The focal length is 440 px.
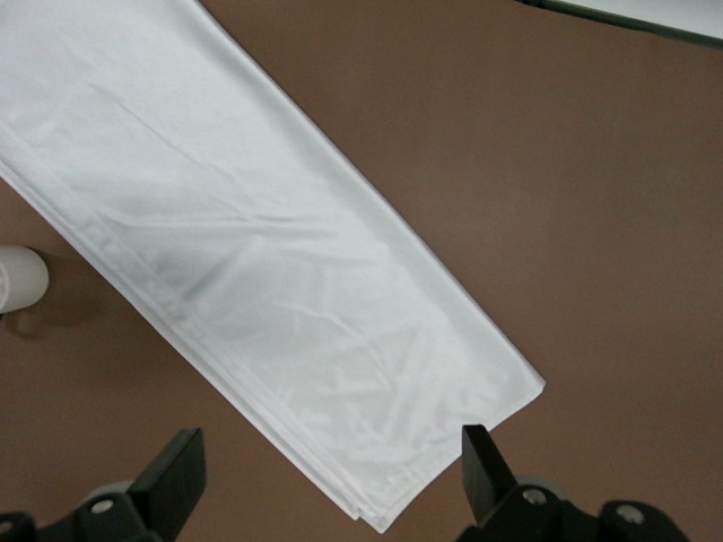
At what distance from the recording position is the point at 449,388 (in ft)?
1.866

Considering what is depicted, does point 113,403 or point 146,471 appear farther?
point 113,403

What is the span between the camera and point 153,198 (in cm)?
54.1

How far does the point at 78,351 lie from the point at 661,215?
783mm

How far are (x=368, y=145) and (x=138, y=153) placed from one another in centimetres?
28.6

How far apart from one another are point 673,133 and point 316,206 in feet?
1.508

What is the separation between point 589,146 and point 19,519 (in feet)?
2.009

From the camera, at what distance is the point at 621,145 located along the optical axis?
546 millimetres

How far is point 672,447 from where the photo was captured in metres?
0.579

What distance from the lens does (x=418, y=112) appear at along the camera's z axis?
0.538m

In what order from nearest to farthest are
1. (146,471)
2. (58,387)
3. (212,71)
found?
(146,471) < (212,71) < (58,387)

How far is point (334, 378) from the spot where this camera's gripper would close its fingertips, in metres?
0.415

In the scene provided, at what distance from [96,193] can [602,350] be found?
67.5cm

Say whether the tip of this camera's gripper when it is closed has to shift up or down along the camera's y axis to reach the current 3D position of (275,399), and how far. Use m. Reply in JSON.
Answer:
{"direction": "down", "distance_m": 0.106}

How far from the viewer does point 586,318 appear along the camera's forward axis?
56.2cm

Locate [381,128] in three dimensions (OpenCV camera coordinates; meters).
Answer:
(0.021, -0.179, 0.539)

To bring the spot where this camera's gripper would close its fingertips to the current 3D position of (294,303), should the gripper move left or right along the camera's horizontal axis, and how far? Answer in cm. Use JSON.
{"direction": "left", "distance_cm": 7.9}

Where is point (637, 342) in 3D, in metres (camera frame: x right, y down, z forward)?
(0.357, 0.091, 0.566)

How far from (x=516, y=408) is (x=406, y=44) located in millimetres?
482

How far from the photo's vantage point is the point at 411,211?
548 millimetres

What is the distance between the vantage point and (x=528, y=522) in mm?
94

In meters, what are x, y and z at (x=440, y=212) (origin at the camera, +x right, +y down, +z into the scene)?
(0.095, -0.075, 0.549)

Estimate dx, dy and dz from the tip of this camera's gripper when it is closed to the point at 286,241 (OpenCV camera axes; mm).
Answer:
(-86, -99, 380)

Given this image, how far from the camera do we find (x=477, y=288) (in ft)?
1.830

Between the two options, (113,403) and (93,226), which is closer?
(93,226)

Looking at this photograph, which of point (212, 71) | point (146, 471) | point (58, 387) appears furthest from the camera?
point (58, 387)

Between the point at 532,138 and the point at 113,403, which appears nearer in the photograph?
the point at 532,138
